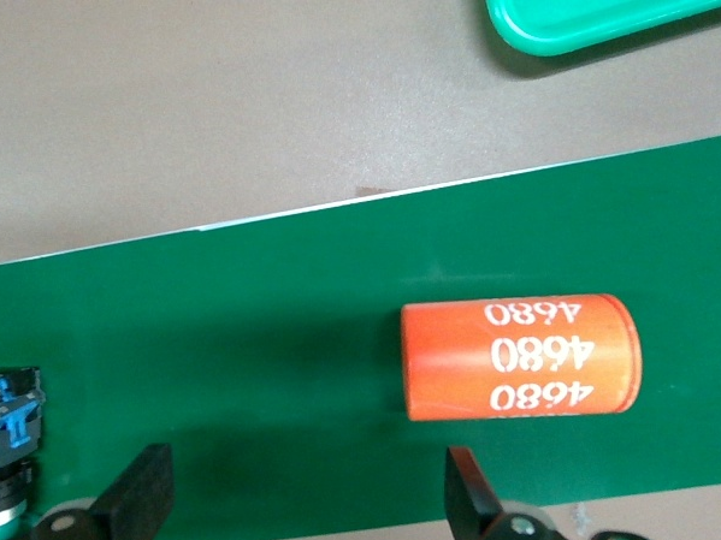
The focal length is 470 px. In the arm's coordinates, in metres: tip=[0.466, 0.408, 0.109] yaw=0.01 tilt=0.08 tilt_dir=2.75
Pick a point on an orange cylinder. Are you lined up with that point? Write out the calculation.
Orange cylinder: at (520, 357)
Where the gripper would land: (325, 416)
Error right in the picture ≈ 0.073 m
Error up in the picture ≈ 0.034 m
Picture right, in the arm's axes = (cos(yaw), sin(yaw)) = (cos(0.01), sin(0.01)) = (1.000, 0.010)
Picture up, in the arm's axes = (-sin(yaw), cos(yaw)) = (-0.010, 1.000)
Move = error right * picture right + error up * picture up = 0.073 * (1.000, 0.010) + 0.034 * (-0.010, 1.000) = (0.073, 0.035) m
New position = tip + move = (0.466, 0.408) + (0.073, 0.035) = (0.539, 0.443) m
Length of the move = sqrt(0.073^2 + 0.035^2) = 0.081 m
Lined up (within 0.02 m)? 0.081 >= 0.02, so no
